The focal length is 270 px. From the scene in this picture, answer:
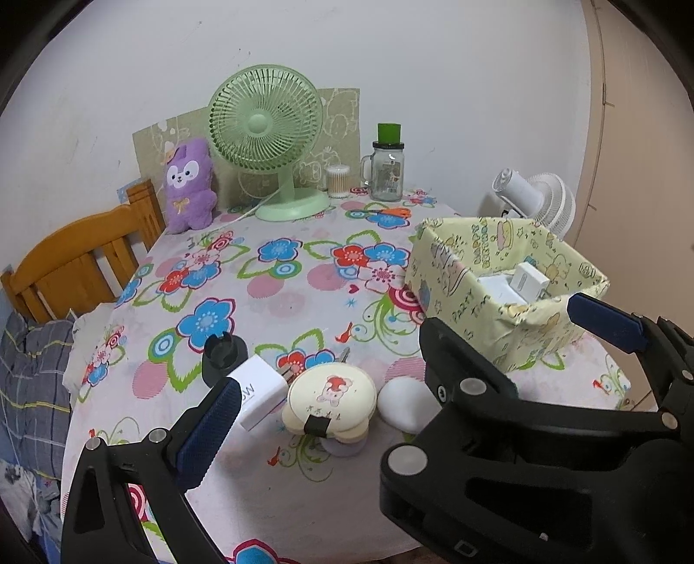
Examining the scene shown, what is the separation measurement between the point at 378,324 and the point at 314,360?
0.083 m

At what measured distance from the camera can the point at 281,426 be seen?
0.207m

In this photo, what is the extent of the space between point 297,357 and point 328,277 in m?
0.140

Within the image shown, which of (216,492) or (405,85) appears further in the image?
(405,85)

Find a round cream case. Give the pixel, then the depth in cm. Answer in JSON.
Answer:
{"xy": [330, 397], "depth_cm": 20.8}

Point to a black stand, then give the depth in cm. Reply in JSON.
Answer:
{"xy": [224, 354], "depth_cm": 25.1}

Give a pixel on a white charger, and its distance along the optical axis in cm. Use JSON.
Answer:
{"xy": [263, 393], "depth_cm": 20.5}

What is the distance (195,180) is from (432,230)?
0.526m

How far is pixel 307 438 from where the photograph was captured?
199 mm

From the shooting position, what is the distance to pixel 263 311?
1.041ft

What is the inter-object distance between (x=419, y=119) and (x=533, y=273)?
0.563 metres

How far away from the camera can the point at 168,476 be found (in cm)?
5.0

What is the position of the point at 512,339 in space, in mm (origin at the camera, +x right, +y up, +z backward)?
(130, -29, -184)

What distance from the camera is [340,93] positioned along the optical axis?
0.513 meters

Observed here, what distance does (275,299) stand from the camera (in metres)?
0.334

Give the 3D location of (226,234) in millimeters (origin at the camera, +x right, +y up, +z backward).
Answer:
(-254, 140, -494)

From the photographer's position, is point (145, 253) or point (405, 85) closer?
point (405, 85)

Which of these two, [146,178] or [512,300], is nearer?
[512,300]

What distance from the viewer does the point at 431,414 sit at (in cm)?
19.6

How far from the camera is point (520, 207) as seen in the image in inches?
25.75
